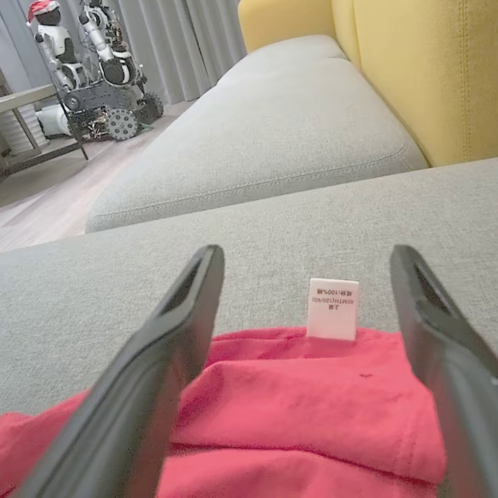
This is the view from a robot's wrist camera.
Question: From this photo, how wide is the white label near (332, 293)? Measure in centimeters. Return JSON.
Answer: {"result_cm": 2.5}

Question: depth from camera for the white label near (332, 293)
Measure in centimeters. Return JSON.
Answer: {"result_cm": 22.2}

